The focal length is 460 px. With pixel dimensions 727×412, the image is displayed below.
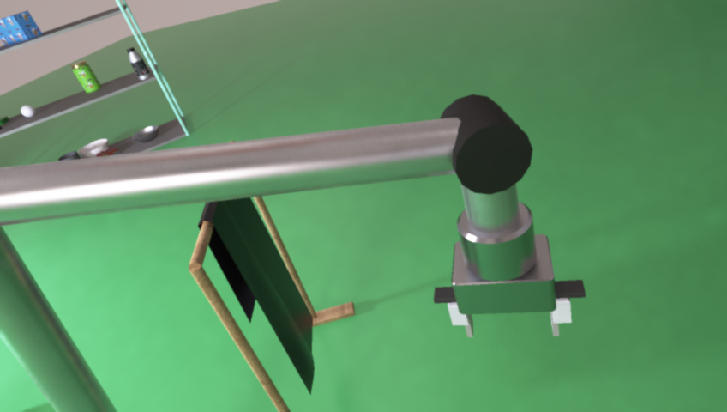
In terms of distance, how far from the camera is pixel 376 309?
90.2 cm

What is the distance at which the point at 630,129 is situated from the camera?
3.861 feet

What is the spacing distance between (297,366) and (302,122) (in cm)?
129.8

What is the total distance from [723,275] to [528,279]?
59.3 centimetres

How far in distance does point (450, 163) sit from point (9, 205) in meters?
0.31

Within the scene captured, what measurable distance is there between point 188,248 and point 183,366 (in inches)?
17.02

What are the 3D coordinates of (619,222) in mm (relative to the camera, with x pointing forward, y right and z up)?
(919, 507, -33)

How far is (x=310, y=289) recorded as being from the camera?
1001mm

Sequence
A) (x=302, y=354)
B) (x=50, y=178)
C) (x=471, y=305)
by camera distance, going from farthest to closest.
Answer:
1. (x=302, y=354)
2. (x=471, y=305)
3. (x=50, y=178)

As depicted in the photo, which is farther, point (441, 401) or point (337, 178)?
point (441, 401)

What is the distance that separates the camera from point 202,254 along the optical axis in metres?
0.47

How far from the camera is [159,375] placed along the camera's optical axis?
2.991ft

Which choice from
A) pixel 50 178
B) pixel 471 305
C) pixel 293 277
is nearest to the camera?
pixel 50 178

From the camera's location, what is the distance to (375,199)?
1.23 meters

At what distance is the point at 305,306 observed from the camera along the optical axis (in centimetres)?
79.3

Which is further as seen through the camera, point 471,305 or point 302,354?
point 302,354

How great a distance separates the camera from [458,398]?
2.316 feet

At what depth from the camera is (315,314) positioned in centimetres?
90.7

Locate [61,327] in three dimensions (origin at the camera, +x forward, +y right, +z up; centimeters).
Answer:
(41.4, -27.0, -10.8)

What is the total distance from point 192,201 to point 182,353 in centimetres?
72.9

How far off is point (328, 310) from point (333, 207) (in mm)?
390

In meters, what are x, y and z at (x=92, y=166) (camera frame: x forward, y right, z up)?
(0.321, -0.188, 0.027)

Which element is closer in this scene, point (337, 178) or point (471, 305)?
point (337, 178)
